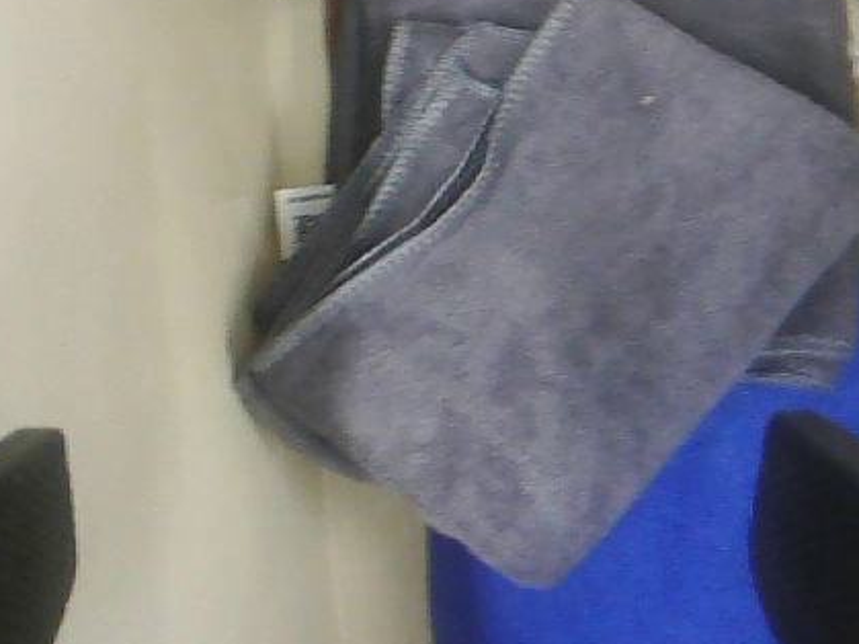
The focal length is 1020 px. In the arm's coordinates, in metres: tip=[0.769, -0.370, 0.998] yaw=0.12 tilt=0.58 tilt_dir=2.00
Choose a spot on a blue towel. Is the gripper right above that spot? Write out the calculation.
Blue towel: at (712, 614)
Where the gripper would land: (522, 447)
Gap right in the image ≈ 0.057 m
Gap up in the image ≈ -0.050 m
Image right, in the arm's axes = (cos(yaw), sin(yaw)) = (cos(0.12), sin(0.12)) = (0.993, 0.120)
Image up, in the arm's axes = (-sin(yaw), cos(yaw)) = (-0.120, 0.993)
Move = gap right × image right + gap up × image up = 0.057 × (0.993, 0.120) + (-0.050) × (-0.120, 0.993) = (0.063, -0.043) m
Target = tip + move = (0.769, -0.370) + (0.063, -0.043) = (0.832, -0.413) m
Length of the move = √(0.063² + (-0.043)²) = 0.076 m
Lined up (within 0.02 m)? 0.076 ≥ 0.02, so no
